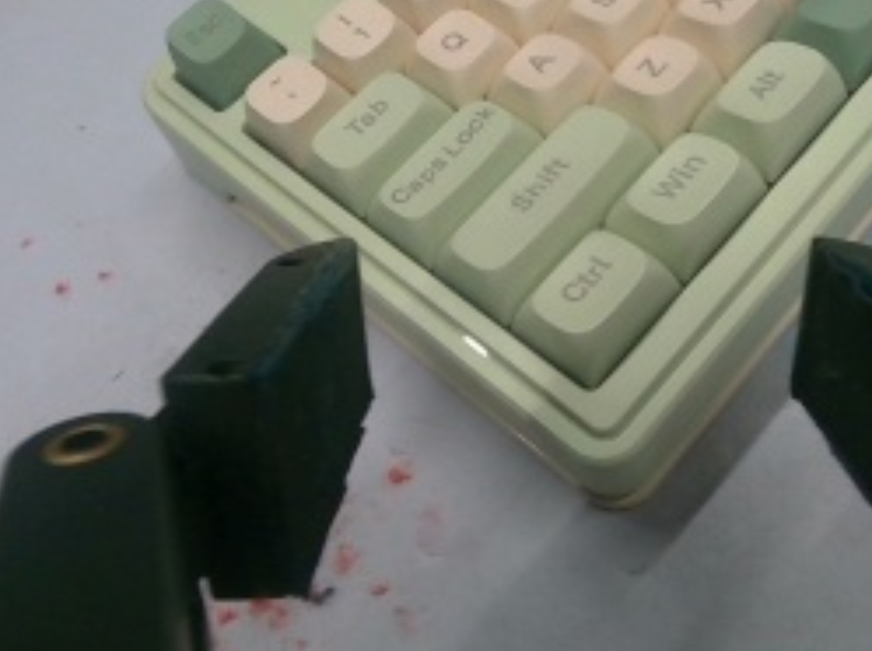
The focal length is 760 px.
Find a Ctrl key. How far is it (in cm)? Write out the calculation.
Pixel: (607, 292)
Endpoints: (550, 358), (641, 252)
Apparent span = √((641 - 550)² + (358 - 252)²) = 140 px
Actual span ≈ 2.2 cm
Depth = focal length × actual span / apparent span = 760 × 2.2 / 140 = 11.9 cm
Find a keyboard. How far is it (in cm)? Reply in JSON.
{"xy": [583, 110], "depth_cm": 13.3}
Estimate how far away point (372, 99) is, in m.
0.14
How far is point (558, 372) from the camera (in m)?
0.12
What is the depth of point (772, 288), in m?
0.12
